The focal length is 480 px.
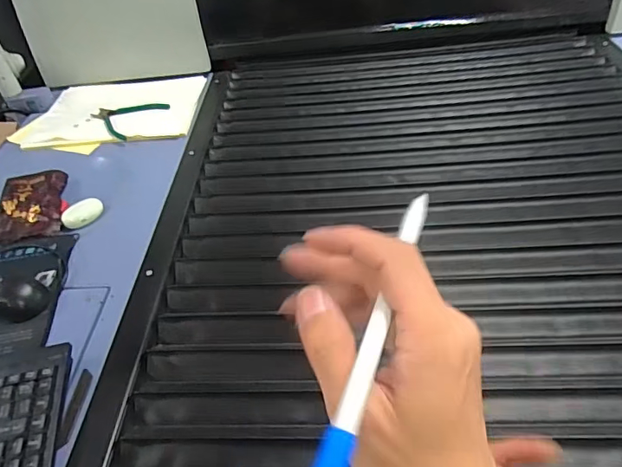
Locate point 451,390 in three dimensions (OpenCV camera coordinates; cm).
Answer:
(5.6, 6.3, 19.8)

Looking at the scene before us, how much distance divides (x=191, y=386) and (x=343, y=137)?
0.502 meters

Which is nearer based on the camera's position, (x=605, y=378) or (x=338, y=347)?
(x=338, y=347)

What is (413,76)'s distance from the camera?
974 mm

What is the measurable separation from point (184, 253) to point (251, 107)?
411 millimetres

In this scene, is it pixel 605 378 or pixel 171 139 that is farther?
pixel 171 139

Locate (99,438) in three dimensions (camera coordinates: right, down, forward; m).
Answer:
(-0.199, 0.192, 0.437)

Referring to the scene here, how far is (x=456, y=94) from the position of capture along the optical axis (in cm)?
88.5

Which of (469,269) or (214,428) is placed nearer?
(214,428)

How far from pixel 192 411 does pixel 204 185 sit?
0.367 meters

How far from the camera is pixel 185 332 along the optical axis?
0.542m

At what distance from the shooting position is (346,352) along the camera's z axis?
0.208 meters

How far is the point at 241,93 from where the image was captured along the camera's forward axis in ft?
3.187

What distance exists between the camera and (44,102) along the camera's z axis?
979mm

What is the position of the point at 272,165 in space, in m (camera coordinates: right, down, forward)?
(-0.064, -0.111, 0.781)

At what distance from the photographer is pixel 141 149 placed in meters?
0.815

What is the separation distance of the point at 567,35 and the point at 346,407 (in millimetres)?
1064

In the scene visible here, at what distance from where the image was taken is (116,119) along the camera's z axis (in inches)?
35.25

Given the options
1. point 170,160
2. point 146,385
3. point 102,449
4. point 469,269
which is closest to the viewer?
point 102,449

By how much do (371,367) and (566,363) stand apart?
1.198ft

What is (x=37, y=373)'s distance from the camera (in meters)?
0.464

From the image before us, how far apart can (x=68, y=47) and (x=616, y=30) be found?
1090mm

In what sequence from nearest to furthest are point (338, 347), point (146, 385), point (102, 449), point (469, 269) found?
point (338, 347), point (102, 449), point (146, 385), point (469, 269)
